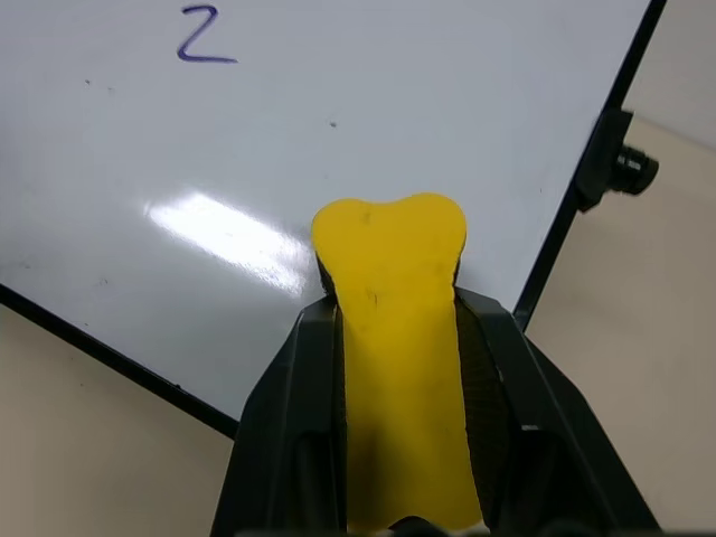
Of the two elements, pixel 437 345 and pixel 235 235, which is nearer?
pixel 437 345

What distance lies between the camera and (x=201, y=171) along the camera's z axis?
135mm

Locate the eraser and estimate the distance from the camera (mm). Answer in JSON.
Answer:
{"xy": [397, 335], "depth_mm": 93}

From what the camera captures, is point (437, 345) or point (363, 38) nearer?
point (437, 345)

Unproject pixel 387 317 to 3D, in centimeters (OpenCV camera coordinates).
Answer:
(0.8, 1.1, 9.4)

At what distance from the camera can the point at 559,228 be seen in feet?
0.428

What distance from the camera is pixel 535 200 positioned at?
0.131 m

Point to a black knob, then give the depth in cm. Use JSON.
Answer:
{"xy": [633, 170], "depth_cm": 13.3}

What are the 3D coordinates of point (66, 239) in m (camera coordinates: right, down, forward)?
(-0.085, -0.008, 0.129)

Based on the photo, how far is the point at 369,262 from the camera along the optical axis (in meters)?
0.100

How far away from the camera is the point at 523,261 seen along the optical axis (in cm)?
12.7

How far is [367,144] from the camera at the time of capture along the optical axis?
0.450 ft

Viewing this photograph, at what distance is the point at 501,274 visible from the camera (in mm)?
125

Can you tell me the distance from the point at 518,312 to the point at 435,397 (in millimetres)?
49

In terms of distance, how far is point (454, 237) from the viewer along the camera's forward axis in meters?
0.102

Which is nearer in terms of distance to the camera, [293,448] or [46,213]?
[293,448]

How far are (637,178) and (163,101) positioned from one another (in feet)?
0.496

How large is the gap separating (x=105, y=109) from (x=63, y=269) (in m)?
0.054
